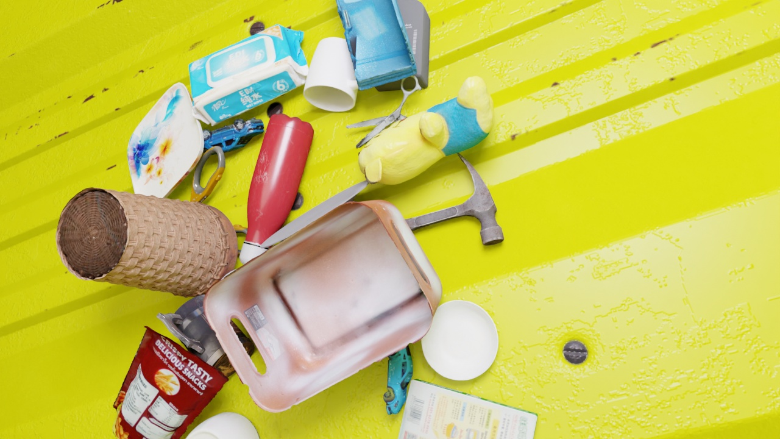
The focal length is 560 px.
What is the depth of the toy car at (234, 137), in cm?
92.8
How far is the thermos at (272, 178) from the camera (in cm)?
86.6
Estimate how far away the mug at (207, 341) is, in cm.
82.8
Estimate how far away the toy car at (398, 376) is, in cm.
75.7
